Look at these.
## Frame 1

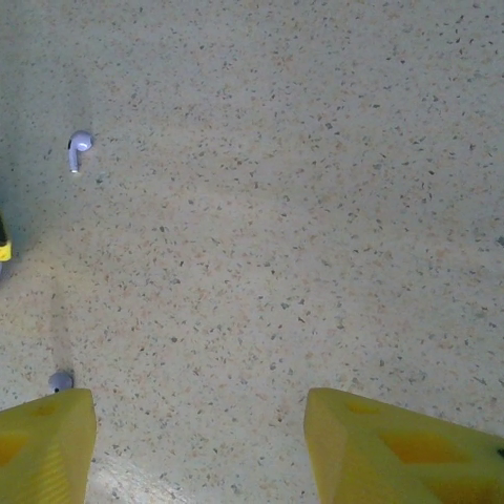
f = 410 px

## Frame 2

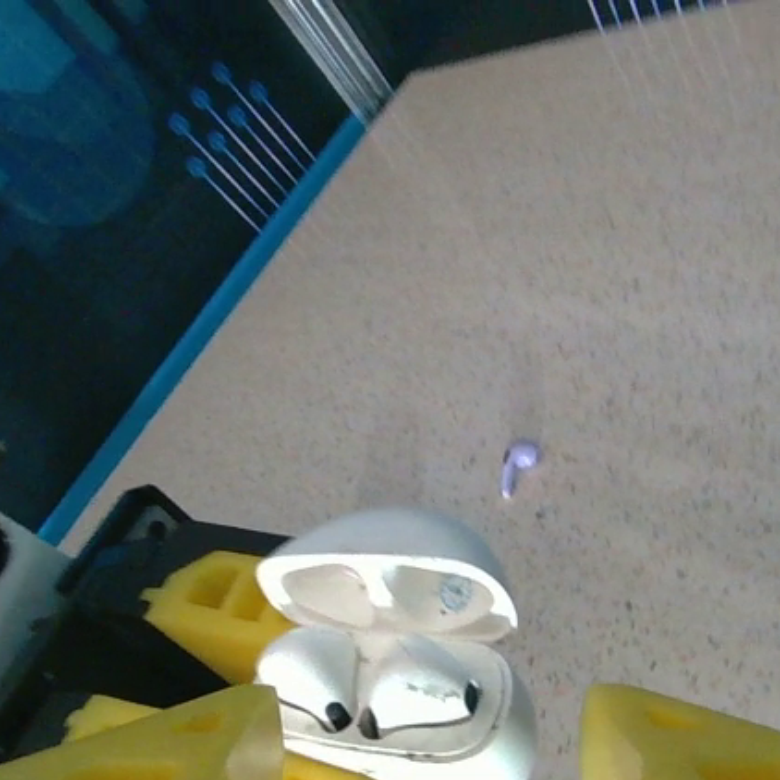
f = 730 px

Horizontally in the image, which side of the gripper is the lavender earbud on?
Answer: right
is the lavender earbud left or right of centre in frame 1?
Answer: left
